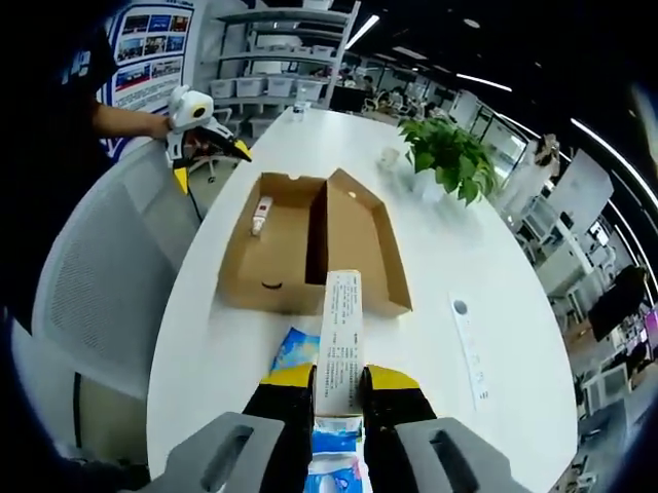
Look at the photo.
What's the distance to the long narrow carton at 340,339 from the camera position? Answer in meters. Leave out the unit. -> 0.129
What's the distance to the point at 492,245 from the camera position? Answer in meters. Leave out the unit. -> 0.668
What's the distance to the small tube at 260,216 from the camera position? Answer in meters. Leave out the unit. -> 0.432
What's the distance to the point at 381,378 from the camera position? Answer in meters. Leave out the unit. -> 0.092
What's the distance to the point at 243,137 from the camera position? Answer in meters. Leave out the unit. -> 2.131
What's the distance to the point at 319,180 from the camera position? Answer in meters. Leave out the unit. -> 0.467
